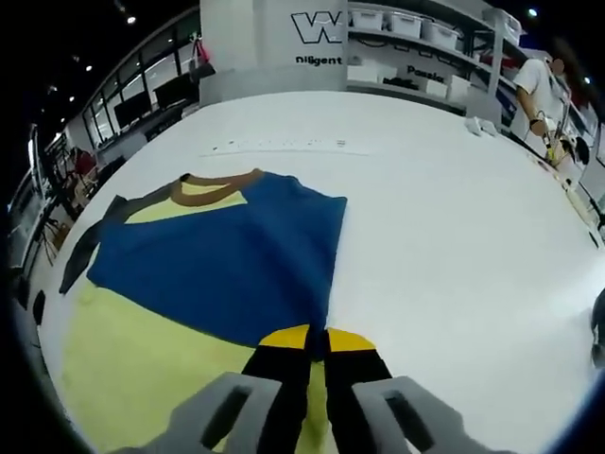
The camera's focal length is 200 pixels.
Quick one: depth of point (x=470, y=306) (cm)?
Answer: ~11.9 centimeters.
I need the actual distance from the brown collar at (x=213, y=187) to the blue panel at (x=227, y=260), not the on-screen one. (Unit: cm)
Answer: ~12.5 centimeters.
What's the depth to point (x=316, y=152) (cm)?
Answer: ~27.3 centimeters.
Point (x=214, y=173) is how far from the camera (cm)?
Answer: ~25.6 centimeters.
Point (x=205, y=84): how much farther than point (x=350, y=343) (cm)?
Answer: ~136.7 centimeters.
